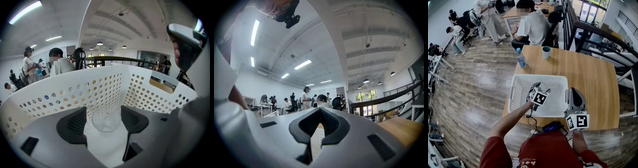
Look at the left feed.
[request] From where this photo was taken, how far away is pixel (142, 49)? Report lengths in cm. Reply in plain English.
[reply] Pixel (142, 49) sits 395 cm from the camera.
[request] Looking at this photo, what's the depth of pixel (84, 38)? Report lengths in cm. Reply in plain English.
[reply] From the lens, pixel (84, 38) is about 404 cm away.
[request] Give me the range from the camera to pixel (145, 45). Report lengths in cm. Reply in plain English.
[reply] Pixel (145, 45) lies at roughly 354 cm from the camera.
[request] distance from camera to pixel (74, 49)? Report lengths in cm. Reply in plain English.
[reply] The distance from the camera to pixel (74, 49) is 372 cm.
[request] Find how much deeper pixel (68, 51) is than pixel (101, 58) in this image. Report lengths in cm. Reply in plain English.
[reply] The distance from the camera to pixel (68, 51) exceeds that to pixel (101, 58) by 270 cm.
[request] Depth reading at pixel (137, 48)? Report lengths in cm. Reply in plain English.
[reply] In camera coordinates, pixel (137, 48) has a depth of 428 cm.
